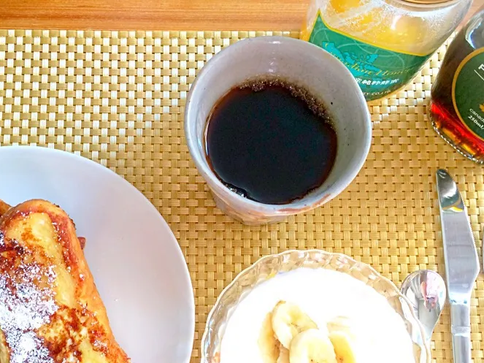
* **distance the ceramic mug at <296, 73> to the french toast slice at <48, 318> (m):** 0.192
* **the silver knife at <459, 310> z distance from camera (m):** 0.510
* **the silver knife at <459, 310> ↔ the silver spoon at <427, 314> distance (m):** 0.020
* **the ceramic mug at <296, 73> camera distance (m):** 0.476
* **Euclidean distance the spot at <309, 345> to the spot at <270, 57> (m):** 0.159
